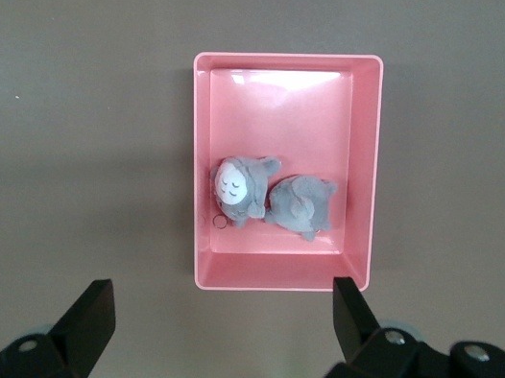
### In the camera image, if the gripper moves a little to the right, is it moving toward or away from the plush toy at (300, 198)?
toward

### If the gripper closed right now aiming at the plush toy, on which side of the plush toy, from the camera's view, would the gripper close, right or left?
left

